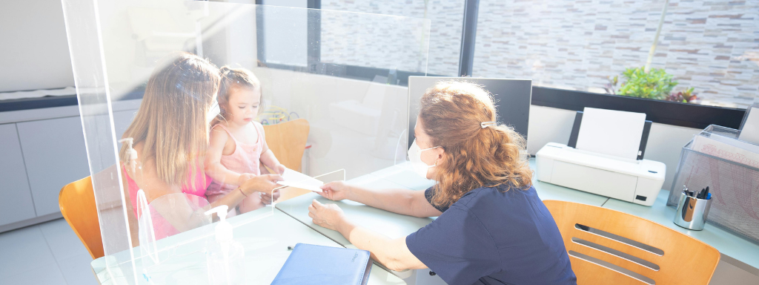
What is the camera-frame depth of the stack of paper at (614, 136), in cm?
164.0
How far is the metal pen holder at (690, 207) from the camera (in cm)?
125.1
